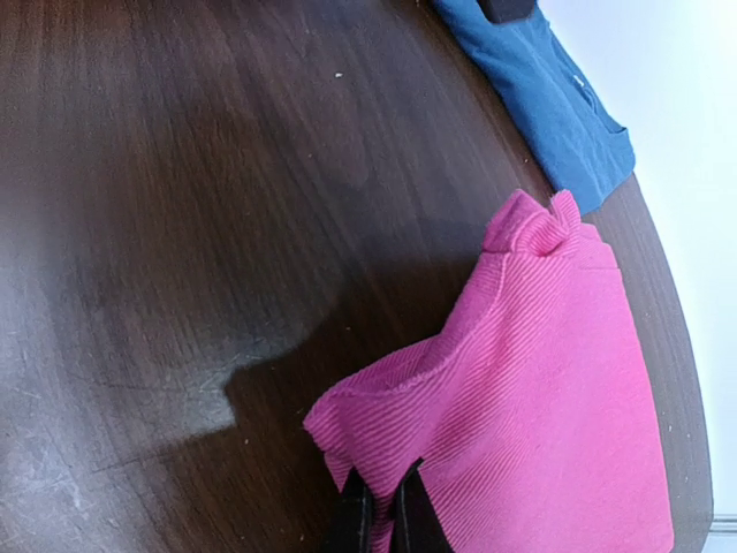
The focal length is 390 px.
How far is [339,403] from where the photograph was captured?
0.086m

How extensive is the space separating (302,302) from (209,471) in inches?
3.20

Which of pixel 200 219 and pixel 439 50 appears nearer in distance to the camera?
pixel 200 219

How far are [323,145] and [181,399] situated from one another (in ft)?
0.450

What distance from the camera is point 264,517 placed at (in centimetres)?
13.2

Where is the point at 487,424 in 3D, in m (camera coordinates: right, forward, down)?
(0.032, 0.102, 0.042)

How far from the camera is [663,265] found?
0.411 meters

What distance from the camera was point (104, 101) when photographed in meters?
0.139

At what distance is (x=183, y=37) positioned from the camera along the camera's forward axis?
0.167 m

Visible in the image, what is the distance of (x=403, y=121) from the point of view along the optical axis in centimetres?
22.7

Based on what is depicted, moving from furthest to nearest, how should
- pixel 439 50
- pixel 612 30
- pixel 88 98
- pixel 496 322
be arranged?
pixel 612 30 → pixel 439 50 → pixel 88 98 → pixel 496 322

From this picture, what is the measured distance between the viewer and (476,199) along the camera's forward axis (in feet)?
0.789

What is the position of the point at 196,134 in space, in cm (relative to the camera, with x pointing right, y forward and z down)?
(-8.2, 16.0, -6.5)

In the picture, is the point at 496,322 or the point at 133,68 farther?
the point at 133,68

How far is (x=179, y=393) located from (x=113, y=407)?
0.089ft

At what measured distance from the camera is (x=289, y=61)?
7.75 inches

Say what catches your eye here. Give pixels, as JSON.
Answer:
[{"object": "magenta-pink ribbed cloth shirt", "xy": [553, 392]}]

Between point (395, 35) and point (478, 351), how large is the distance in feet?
0.809
